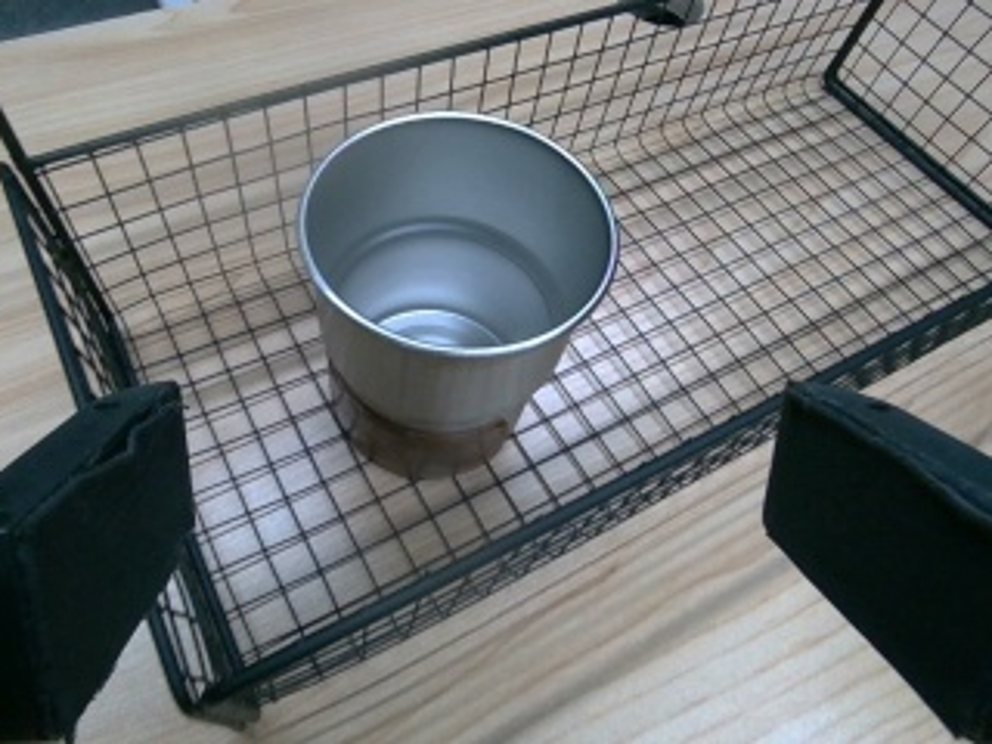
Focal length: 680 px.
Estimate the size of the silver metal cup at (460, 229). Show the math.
True size ≈ 8.5 cm
Edge pixels: (352, 390), (528, 131)
Size in the image = sqrt((528 - 352)^2 + (390 - 131)^2) = 313 px
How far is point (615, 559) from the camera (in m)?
0.212
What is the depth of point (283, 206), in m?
0.278
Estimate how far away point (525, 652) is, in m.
0.197
